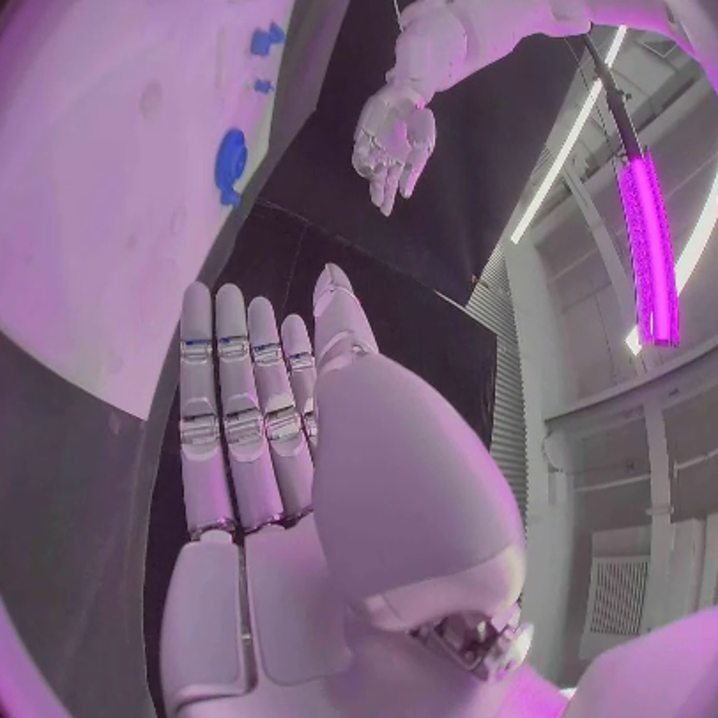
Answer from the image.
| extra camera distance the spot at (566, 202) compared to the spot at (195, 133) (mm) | 1655 |
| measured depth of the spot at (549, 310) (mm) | 1882 |
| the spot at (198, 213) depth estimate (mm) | 210 |
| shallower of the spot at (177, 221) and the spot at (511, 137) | spot at (177, 221) |
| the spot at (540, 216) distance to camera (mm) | 2167 |
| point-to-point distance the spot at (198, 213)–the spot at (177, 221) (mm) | 42 |
